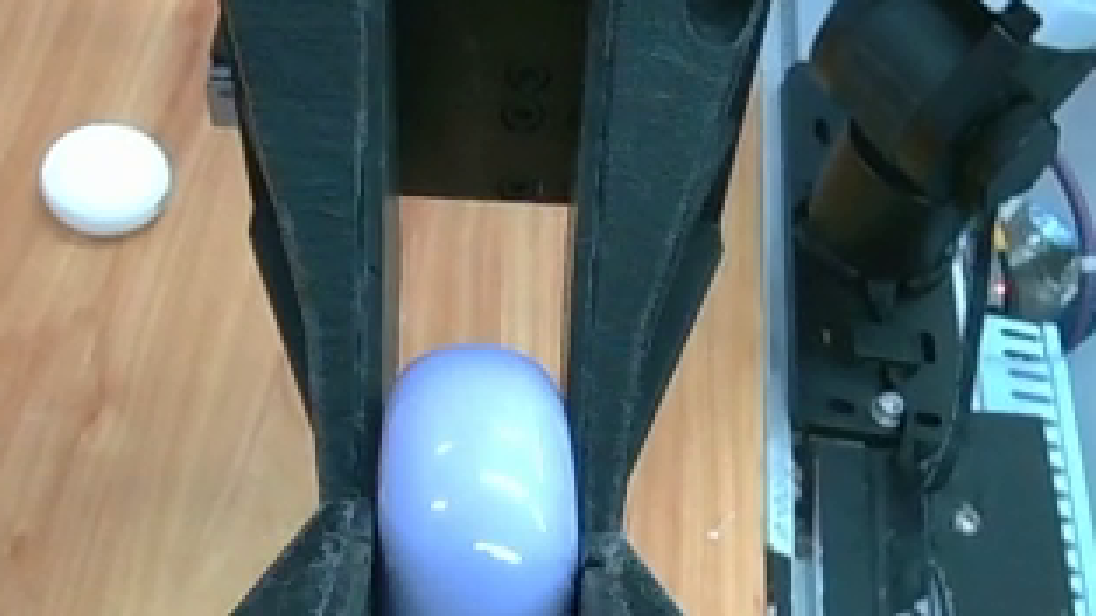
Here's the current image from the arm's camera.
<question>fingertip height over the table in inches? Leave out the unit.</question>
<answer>11.9</answer>
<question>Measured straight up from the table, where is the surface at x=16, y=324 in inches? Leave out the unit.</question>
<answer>0.0</answer>
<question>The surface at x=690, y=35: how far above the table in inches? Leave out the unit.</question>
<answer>13.2</answer>
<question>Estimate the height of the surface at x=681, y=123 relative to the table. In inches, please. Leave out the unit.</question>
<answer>13.0</answer>
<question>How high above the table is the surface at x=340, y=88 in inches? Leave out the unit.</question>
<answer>12.8</answer>
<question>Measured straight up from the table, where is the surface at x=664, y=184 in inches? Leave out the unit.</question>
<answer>12.8</answer>
